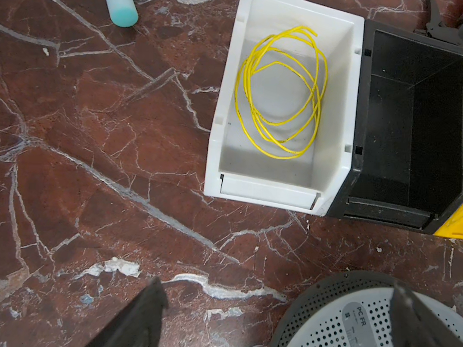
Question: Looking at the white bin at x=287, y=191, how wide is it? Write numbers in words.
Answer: Twelve centimetres

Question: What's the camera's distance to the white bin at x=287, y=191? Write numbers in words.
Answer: Twenty-seven centimetres

